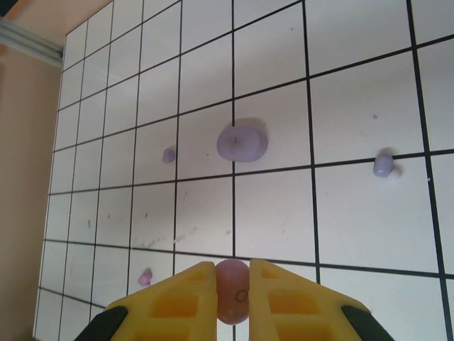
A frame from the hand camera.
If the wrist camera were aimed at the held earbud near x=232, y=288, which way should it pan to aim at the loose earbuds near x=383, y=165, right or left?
right

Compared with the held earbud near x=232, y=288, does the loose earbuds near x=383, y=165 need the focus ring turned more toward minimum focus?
no

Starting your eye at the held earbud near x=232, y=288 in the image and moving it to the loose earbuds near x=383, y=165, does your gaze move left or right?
right

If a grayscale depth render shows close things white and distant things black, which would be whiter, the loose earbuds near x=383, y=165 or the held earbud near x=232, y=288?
the held earbud

